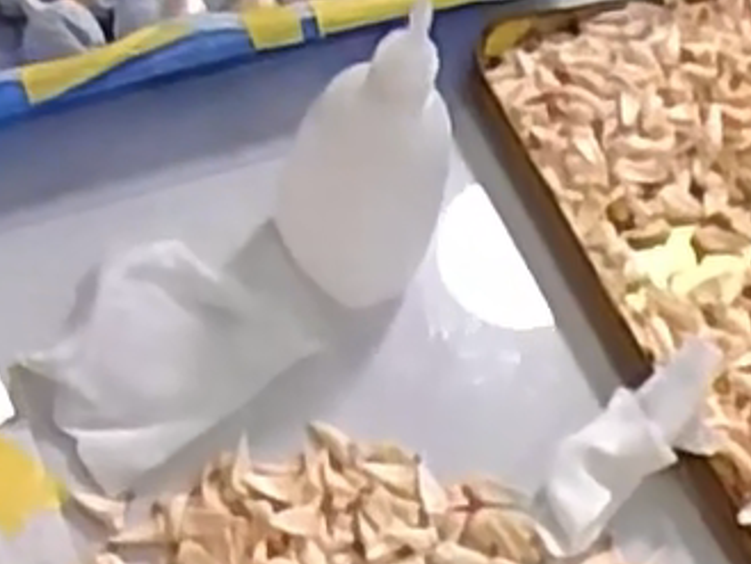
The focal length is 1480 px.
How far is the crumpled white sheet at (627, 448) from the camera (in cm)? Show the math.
Endpoints: (538, 521), (719, 359)
True size ~ 6.1 cm
Size in pixels = sqrt((719 - 538)**2 + (521 - 359)**2) = 243 px
Depth = focal length * true size / size in pixels = 1480 * 6.1 / 243 = 37.2 cm
